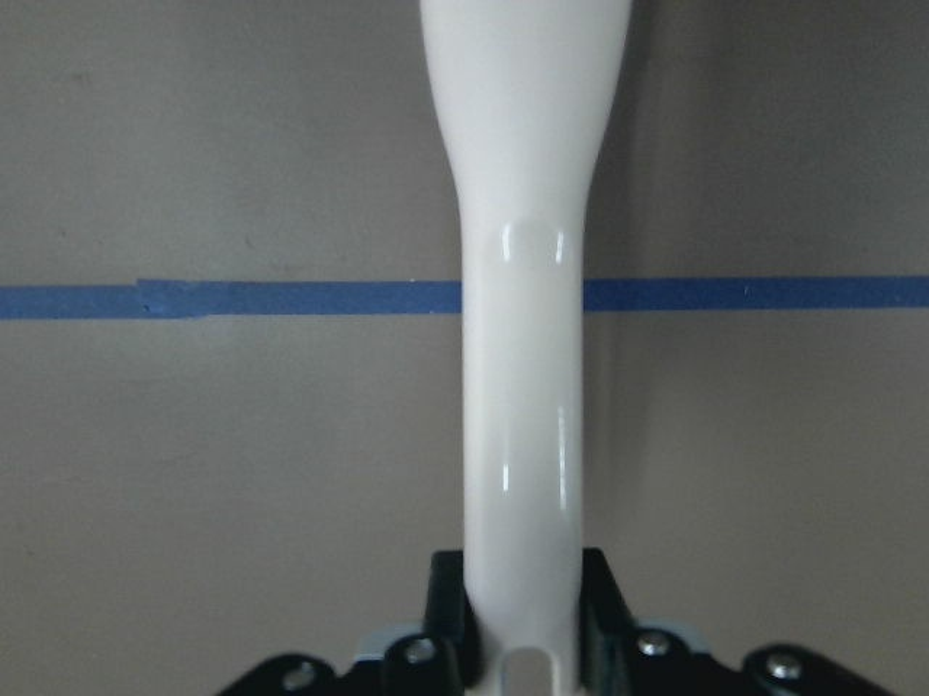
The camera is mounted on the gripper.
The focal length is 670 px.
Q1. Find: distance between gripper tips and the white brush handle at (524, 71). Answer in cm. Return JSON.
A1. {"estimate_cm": 11.6}

